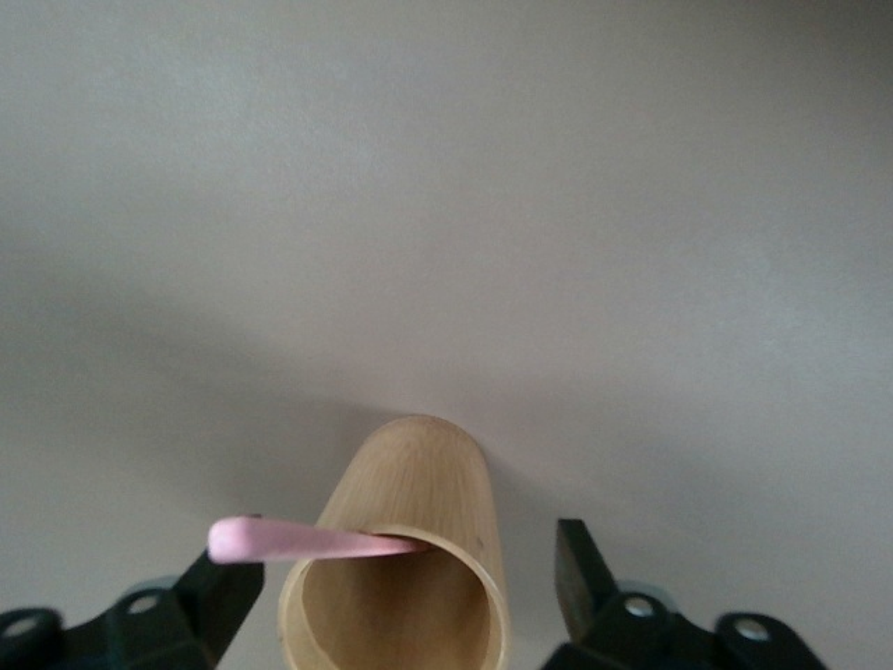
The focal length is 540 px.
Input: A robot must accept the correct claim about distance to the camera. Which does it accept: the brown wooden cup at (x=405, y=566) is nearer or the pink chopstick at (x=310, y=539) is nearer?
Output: the pink chopstick is nearer
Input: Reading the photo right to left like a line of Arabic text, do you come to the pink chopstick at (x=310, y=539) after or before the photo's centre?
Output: after
